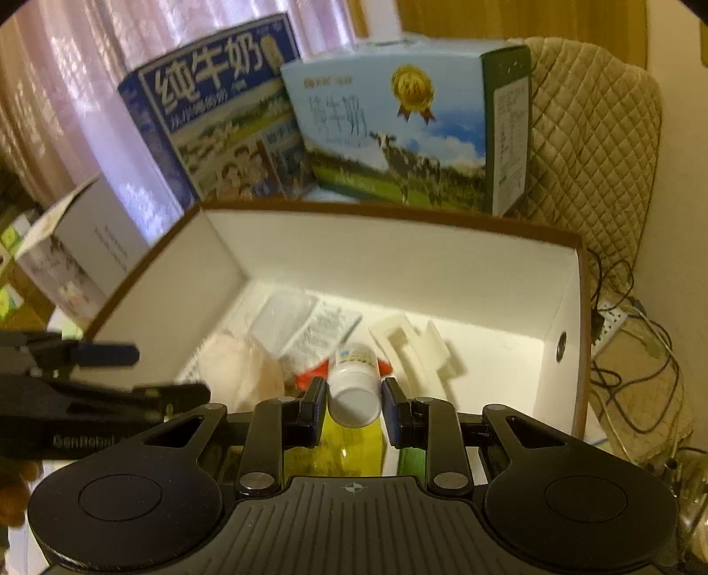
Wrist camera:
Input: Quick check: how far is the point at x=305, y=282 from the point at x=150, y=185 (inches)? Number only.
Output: 54.1
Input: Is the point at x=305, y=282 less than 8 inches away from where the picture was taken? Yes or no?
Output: no
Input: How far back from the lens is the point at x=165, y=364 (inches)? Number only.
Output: 11.8
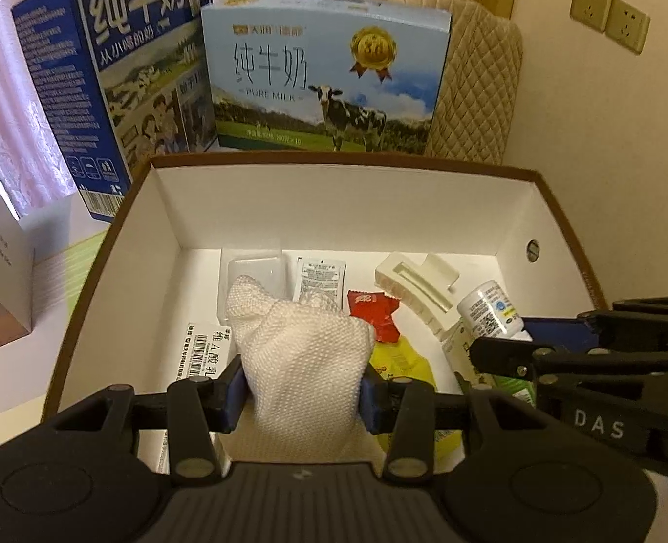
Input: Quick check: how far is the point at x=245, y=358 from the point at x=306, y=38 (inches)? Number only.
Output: 13.2
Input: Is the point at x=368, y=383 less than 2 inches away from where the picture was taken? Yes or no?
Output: no
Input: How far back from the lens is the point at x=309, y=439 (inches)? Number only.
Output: 4.8
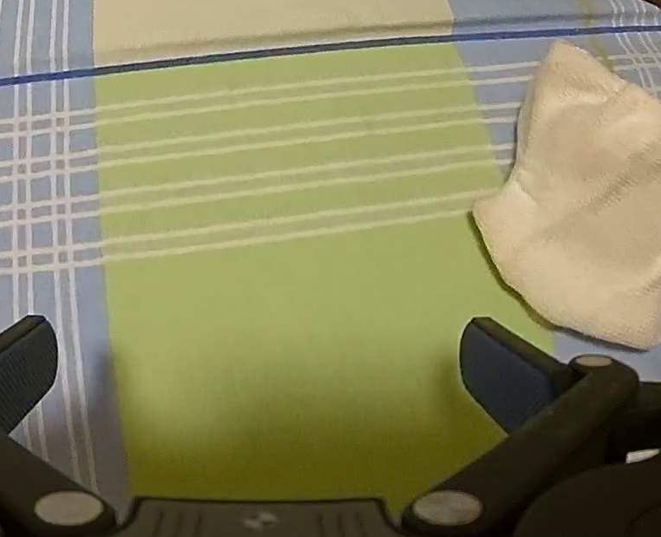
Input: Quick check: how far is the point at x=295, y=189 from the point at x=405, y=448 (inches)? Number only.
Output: 3.7
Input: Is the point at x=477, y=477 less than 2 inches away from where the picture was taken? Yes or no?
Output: no
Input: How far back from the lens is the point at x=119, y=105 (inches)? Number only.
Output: 8.6
